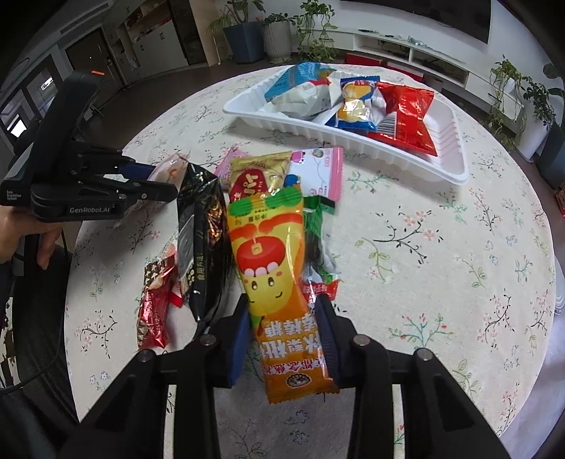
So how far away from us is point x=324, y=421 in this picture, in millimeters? approximately 92 millimeters
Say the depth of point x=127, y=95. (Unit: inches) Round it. approximately 94 inches
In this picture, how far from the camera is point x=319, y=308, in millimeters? approximately 100 millimeters
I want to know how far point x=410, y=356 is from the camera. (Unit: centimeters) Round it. approximately 7 centimeters
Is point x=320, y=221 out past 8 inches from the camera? no
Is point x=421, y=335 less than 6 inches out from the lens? yes
